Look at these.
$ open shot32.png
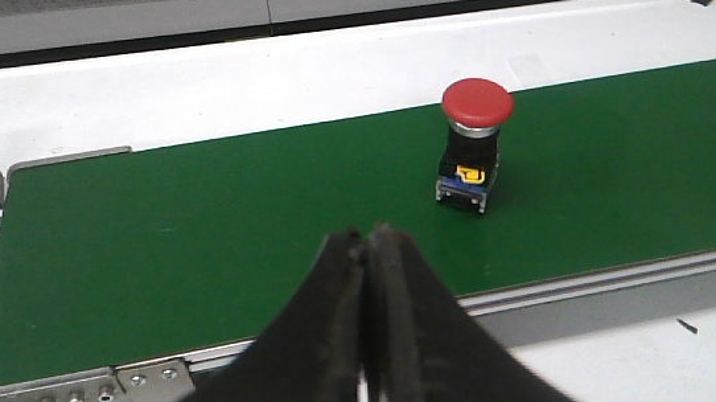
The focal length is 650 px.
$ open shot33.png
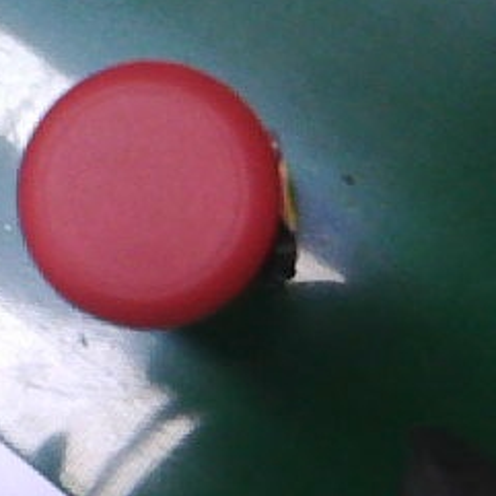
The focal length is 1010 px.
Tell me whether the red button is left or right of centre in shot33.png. left
